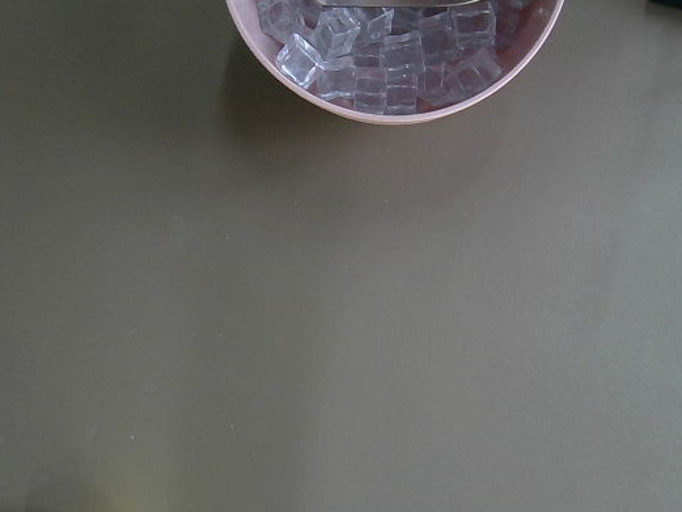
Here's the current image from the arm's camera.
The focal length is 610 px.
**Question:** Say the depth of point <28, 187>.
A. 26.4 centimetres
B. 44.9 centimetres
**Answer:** B. 44.9 centimetres

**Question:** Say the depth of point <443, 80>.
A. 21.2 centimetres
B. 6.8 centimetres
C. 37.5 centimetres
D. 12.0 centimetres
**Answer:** C. 37.5 centimetres

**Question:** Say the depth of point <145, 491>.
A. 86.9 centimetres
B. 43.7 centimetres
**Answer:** B. 43.7 centimetres

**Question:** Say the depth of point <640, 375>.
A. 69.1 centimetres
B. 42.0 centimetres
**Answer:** B. 42.0 centimetres

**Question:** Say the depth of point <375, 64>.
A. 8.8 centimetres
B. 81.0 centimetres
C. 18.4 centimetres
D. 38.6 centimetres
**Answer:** D. 38.6 centimetres

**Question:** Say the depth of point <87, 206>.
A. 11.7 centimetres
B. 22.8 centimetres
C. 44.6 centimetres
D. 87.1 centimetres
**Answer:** C. 44.6 centimetres

